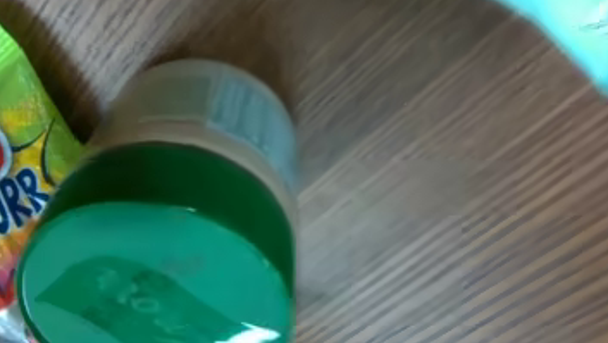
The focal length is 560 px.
The green-lidded jar at 159,299 is less than 20 centimeters from camera, true? Return a boolean. True
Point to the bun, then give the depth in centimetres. The camera can't see the bun from here.
Is pixel 185,174 nearer the camera than pixel 534,131 is? Return a boolean. True
Please estimate how far pixel 140,226 lies from pixel 150,318. Approx. 2.5 centimeters
